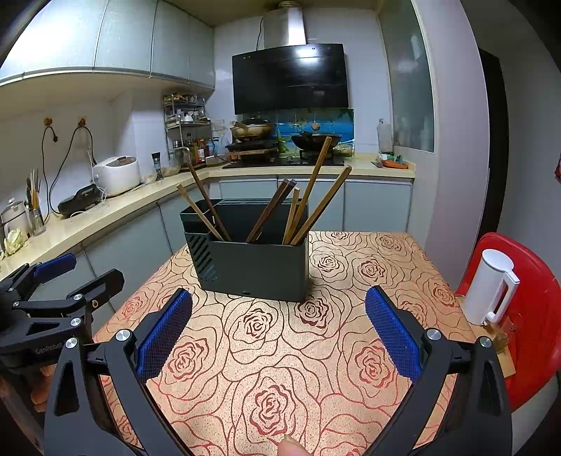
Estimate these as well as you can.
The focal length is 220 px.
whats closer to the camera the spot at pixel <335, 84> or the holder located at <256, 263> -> holder located at <256, 263>
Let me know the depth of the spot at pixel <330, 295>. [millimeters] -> 368
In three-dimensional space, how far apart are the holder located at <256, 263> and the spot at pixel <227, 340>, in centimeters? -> 13.0
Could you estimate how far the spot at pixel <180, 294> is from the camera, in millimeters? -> 100
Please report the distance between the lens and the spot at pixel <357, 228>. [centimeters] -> 116.2
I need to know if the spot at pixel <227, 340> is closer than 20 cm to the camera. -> no
